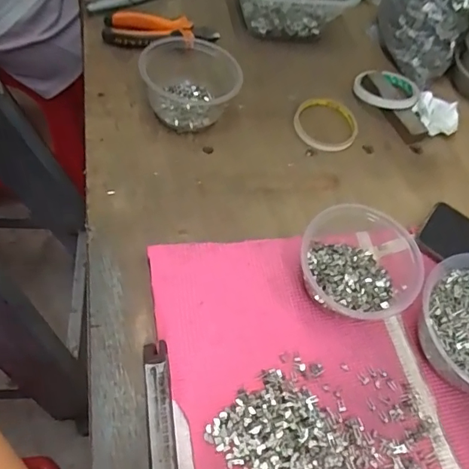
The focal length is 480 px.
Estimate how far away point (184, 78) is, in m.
0.54
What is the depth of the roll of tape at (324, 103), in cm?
61.3
